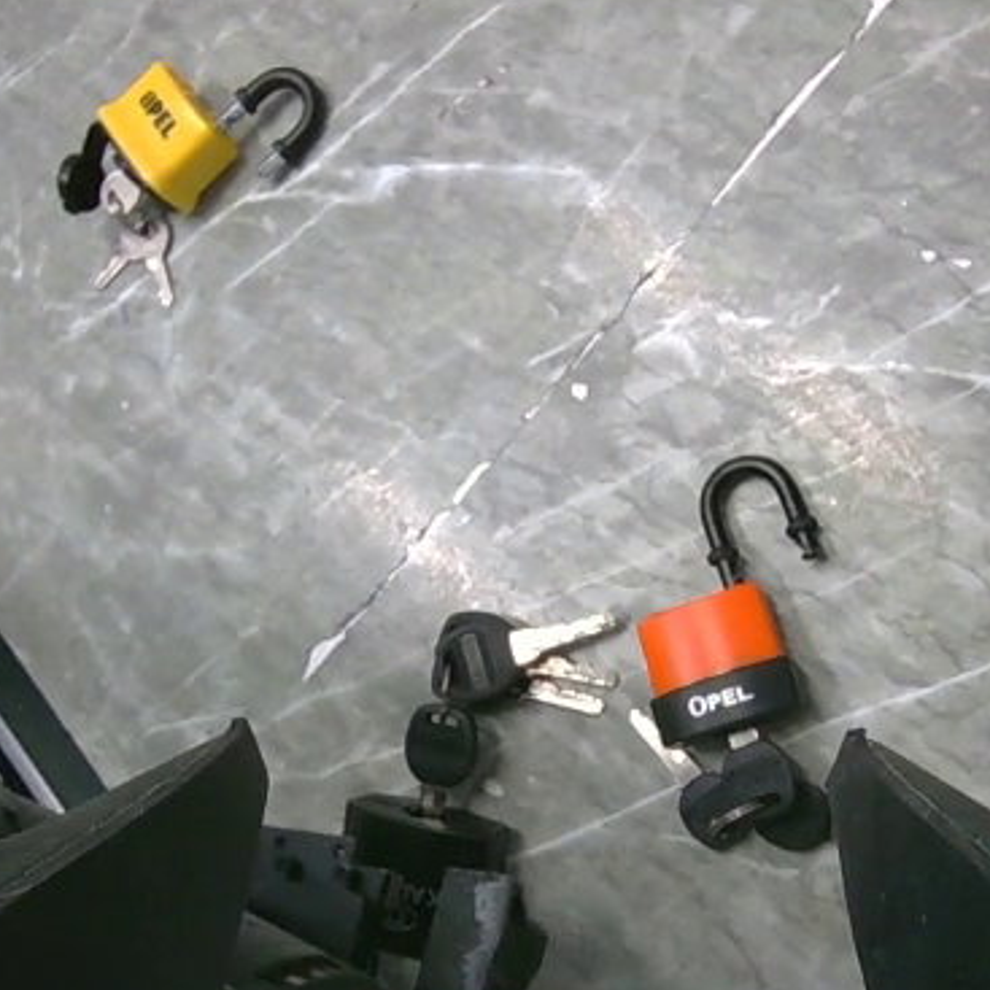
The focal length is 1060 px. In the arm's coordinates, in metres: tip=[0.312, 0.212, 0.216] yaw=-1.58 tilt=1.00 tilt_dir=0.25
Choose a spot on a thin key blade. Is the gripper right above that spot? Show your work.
Thin key blade: at (527, 646)
Going straight down, the gripper lands at: (811, 733)
Offset right in the picture ~ -0.097 m
Offset up in the picture ~ 0.029 m
Picture right, in the arm's axes = (cos(yaw), sin(yaw)) = (cos(-1.58), sin(-1.58)) = (-0.009, -1.000)
Picture up, in the arm's axes = (-sin(yaw), cos(yaw)) = (1.000, -0.009)
Move = offset right * picture right + offset up * picture up = -0.097 * (-0.009, -1.000) + 0.029 * (1.000, -0.009) = (0.030, 0.097) m
New position = tip + move = (0.312, 0.212) + (0.030, 0.097) = (0.342, 0.309) m
Length of the move = sqrt(0.030**2 + 0.097**2) = 0.102 m
Lined up (within 0.02 m)? 0.102 >= 0.02, so no
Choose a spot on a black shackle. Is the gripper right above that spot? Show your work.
Black shackle: at (743, 470)
Going straight down, the gripper lands at: (811, 733)
Offset right in the picture ~ -0.021 m
Offset up in the picture ~ 0.085 m
Picture right, in the arm's axes = (cos(yaw), sin(yaw)) = (cos(-1.58), sin(-1.58)) = (-0.009, -1.000)
Picture up, in the arm's axes = (-sin(yaw), cos(yaw)) = (1.000, -0.009)
Move = offset right * picture right + offset up * picture up = -0.021 * (-0.009, -1.000) + 0.085 * (1.000, -0.009) = (0.085, 0.020) m
New position = tip + move = (0.312, 0.212) + (0.085, 0.020) = (0.397, 0.232) m
Length of the move = sqrt(0.085**2 + 0.020**2) = 0.087 m
Lined up (within 0.02 m)? 0.087 >= 0.02, so no
